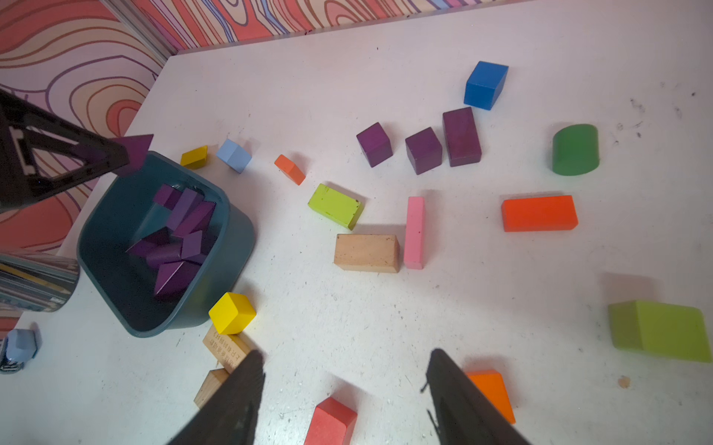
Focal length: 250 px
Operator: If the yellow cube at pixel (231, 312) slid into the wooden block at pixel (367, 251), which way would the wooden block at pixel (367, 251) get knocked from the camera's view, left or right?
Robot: right
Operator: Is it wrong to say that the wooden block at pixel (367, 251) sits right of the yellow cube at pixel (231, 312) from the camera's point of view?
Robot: no
